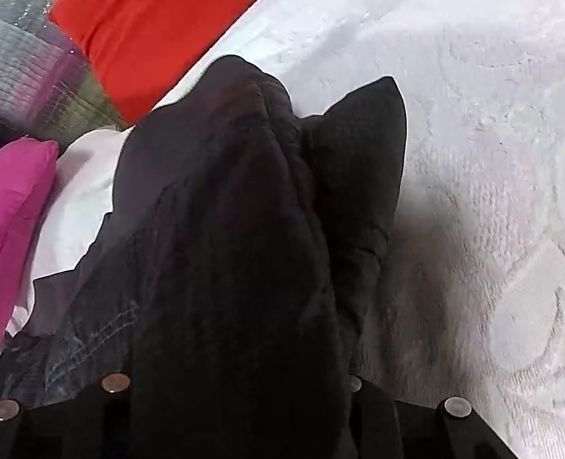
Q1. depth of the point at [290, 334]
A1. 3.7 inches.

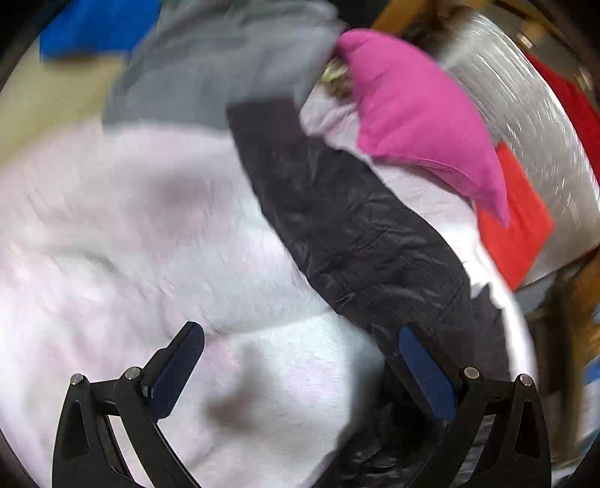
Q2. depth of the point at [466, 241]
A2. 14.2 inches.

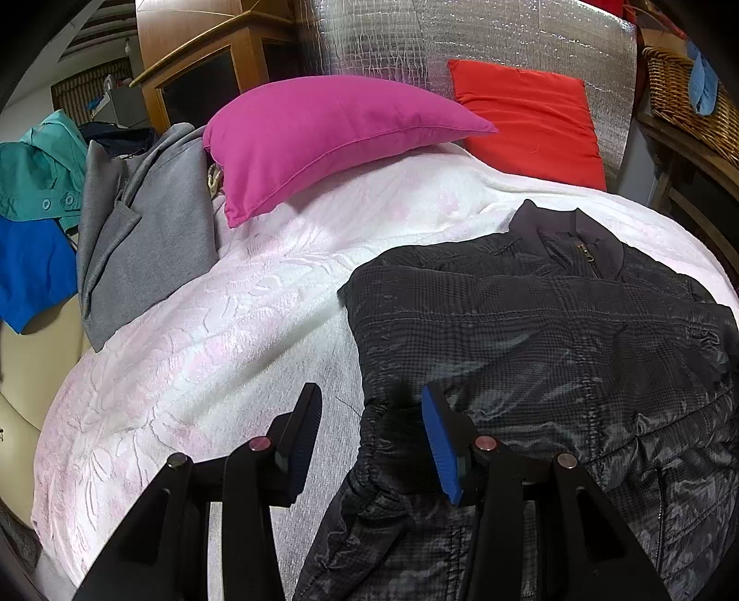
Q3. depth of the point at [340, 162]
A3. 11.9 inches.

